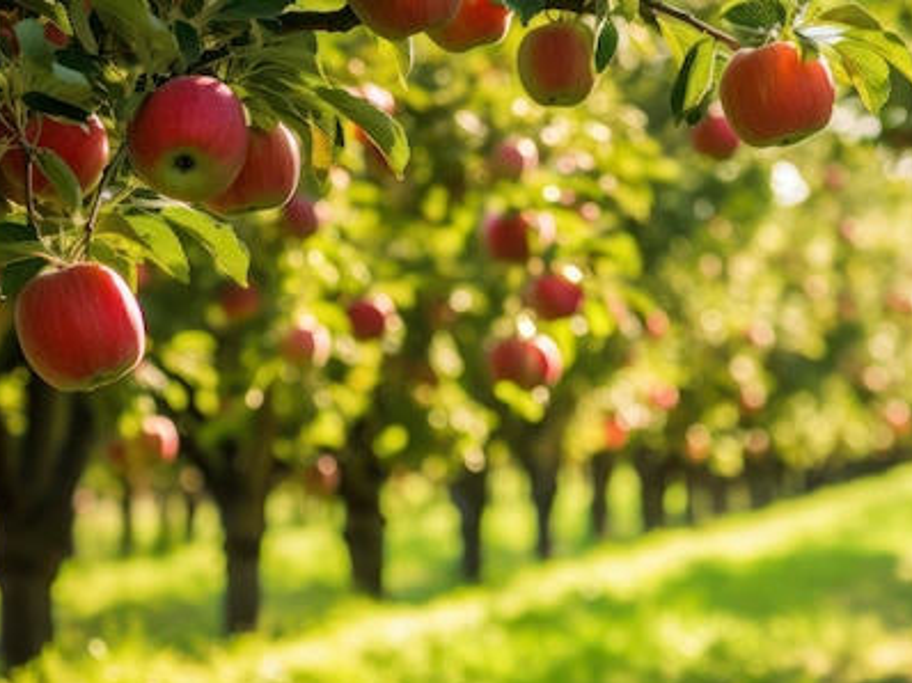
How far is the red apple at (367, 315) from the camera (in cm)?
561.3
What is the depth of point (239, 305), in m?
5.891
